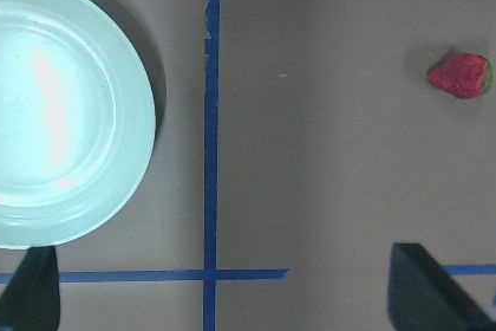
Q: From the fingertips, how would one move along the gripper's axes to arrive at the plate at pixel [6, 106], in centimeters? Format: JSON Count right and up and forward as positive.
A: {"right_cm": -14.0, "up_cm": 0.3, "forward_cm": 22.9}
